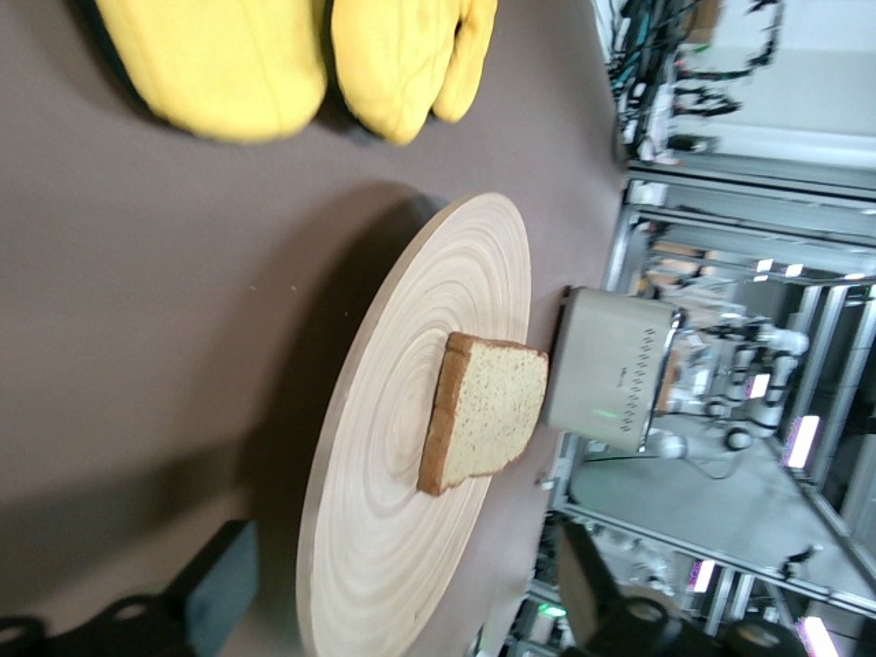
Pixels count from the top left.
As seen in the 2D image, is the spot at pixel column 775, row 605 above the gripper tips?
no
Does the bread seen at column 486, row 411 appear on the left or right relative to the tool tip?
right
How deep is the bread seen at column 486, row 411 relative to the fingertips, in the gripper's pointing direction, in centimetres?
23.3 cm
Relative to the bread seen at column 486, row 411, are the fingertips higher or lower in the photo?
lower
